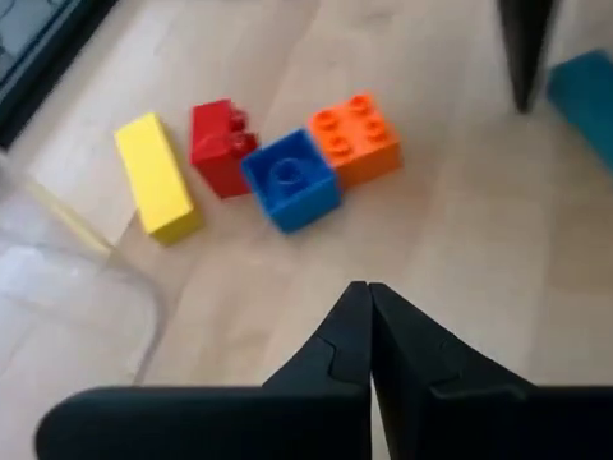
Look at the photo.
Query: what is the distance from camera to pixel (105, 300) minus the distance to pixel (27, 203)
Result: about -40 mm
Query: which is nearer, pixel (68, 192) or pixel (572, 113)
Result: pixel (572, 113)
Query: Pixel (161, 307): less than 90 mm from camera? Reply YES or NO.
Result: NO
